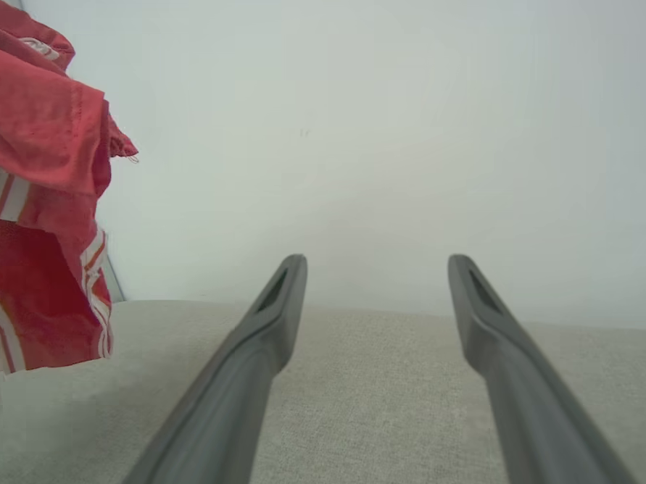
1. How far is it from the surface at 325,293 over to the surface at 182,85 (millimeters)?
It's about 506 mm.
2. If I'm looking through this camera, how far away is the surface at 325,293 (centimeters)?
Maybe 74.6 cm.
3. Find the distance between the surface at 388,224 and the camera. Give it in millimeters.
It's about 637 mm away.
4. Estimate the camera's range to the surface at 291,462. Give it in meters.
0.271 m.
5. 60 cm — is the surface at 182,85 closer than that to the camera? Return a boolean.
False
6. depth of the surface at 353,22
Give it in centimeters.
Estimated at 56.1 cm.
